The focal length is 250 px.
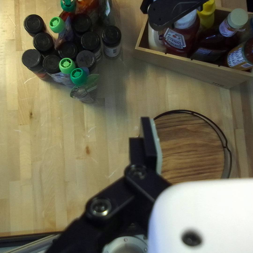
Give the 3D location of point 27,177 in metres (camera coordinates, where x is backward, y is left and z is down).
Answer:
(-0.625, 0.251, 0.130)

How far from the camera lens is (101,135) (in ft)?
2.102

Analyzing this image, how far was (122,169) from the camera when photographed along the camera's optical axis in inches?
25.10

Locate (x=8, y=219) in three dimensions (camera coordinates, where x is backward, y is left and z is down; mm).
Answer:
(-616, 293, 232)

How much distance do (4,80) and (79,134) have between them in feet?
0.793

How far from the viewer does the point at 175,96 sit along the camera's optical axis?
2.154 ft

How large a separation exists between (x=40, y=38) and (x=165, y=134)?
14.47 inches

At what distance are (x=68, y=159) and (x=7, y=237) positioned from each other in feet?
0.788

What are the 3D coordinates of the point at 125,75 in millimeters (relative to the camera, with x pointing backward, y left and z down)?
(-654, 2, -137)

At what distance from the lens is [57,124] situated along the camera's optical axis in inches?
25.10

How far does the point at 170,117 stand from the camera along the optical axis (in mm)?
633

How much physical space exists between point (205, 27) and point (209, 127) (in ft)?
0.789

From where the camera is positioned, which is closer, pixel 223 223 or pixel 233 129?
pixel 223 223

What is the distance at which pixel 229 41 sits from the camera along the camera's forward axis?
0.524 m

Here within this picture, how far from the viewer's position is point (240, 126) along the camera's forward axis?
0.659m

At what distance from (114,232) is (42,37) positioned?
0.533 metres

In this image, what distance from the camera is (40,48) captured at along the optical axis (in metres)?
0.539

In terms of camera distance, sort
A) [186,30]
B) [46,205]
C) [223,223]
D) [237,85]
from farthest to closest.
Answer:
[237,85]
[46,205]
[186,30]
[223,223]

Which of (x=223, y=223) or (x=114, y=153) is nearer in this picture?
(x=223, y=223)

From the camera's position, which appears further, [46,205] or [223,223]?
[46,205]

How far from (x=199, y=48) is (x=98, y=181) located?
16.03 inches

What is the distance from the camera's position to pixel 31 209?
0.620m

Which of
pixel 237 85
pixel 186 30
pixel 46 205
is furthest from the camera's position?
pixel 237 85
